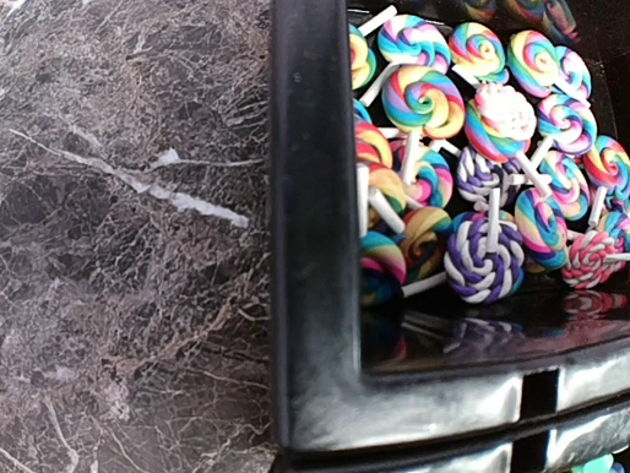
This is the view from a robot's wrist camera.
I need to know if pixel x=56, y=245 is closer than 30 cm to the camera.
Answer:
yep
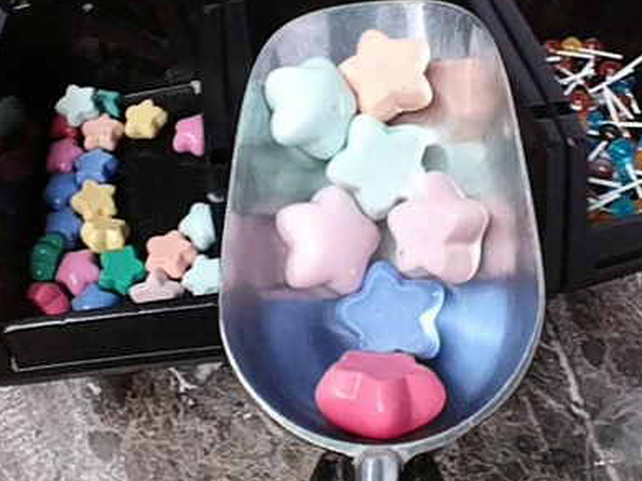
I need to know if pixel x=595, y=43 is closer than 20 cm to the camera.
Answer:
nope
